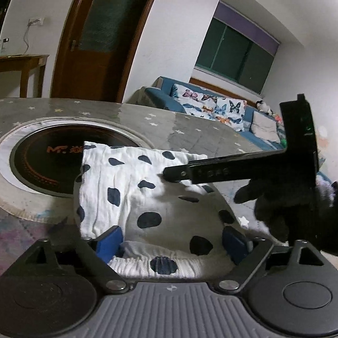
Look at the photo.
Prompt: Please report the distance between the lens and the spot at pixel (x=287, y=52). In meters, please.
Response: 2.785

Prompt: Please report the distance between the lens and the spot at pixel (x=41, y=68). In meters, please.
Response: 1.536

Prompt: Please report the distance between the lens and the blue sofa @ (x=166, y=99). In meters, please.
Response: 1.592

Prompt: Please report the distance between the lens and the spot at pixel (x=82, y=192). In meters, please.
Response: 0.162

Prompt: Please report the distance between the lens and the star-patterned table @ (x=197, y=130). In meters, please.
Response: 0.577

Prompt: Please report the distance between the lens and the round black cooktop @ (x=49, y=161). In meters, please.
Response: 0.242

